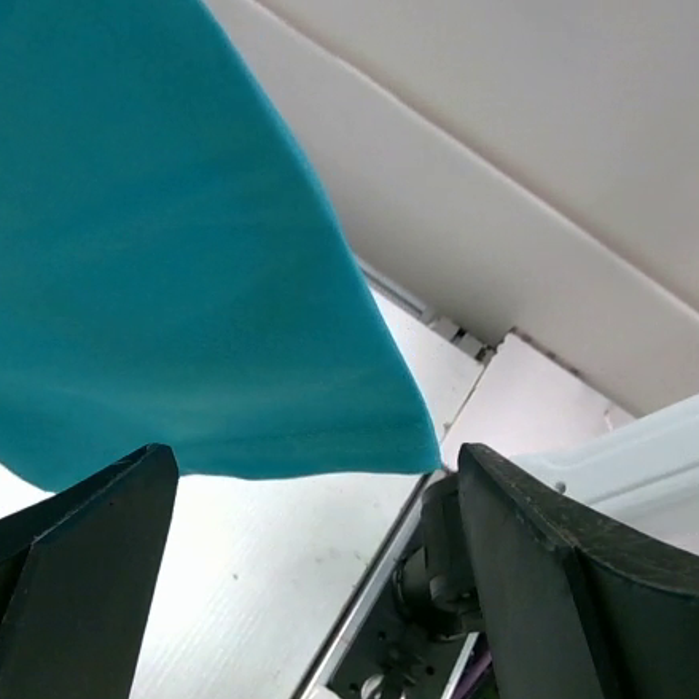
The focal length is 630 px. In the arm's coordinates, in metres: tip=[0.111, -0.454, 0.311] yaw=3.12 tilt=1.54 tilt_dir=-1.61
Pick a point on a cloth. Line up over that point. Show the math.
Cloth: at (89, 263)
Going straight down, the gripper lands at: (174, 694)
Error right in the image: about -0.059 m
Error up in the image: about 0.035 m
Image right, in the arm's axes = (cos(yaw), sin(yaw)) = (cos(3.12), sin(3.12)) = (-1.000, 0.022)
Image up, in the arm's axes = (-sin(yaw), cos(yaw)) = (-0.022, -1.000)
Move = error right * image right + error up * image up = -0.059 * (-1.000, 0.022) + 0.035 * (-0.022, -1.000) = (0.058, -0.036) m
Goal = tip + move = (0.111, -0.454) + (0.058, -0.036) = (0.169, -0.490) m
Distance to move = sqrt(0.058^2 + (-0.036)^2) = 0.068 m
Lined up already (within 0.02 m)? 0.068 >= 0.02, so no
